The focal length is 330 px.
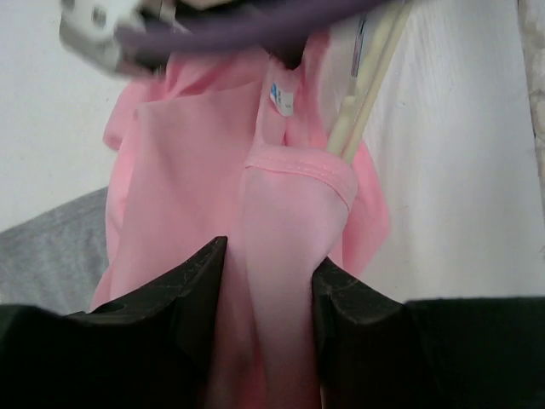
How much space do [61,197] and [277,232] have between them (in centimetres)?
33.6

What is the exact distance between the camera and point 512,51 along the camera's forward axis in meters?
0.261

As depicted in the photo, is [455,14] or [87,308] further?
[87,308]

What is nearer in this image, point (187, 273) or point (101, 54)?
point (187, 273)

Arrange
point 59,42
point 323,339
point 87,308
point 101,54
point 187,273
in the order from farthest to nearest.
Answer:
point 87,308 > point 59,42 > point 101,54 > point 187,273 > point 323,339

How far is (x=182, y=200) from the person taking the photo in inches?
8.87

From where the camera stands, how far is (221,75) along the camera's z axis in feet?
0.879

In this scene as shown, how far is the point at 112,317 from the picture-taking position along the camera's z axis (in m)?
0.065

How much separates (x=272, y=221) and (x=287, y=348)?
42mm

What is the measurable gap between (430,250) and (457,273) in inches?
1.20

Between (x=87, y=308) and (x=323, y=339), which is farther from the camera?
(x=87, y=308)

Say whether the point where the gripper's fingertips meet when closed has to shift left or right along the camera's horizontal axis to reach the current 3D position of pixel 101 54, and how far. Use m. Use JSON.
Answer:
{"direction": "left", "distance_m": 0.065}

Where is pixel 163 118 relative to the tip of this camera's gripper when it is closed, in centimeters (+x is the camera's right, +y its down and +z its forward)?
(-7.7, -8.4, 9.6)

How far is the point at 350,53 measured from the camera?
27.9 centimetres

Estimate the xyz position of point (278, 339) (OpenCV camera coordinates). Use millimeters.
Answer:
(1, 41, 104)

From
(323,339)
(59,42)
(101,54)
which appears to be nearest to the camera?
(323,339)

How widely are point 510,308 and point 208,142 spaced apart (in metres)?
0.231

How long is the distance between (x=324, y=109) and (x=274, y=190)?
17.7 cm

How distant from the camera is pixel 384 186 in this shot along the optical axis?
0.293m

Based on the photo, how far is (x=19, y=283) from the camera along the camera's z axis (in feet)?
1.217

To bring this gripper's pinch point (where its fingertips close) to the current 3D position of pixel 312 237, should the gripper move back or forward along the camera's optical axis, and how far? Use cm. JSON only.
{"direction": "back", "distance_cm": 3.7}

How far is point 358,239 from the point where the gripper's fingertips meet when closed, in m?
0.166

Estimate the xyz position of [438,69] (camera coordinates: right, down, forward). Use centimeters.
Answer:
(13.5, -11.5, 27.2)

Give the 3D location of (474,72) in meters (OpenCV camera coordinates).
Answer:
(0.162, -0.111, 0.268)

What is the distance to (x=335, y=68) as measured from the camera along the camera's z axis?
28.3cm

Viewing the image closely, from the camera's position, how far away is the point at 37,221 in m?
0.364

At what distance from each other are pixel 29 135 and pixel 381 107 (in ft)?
1.189
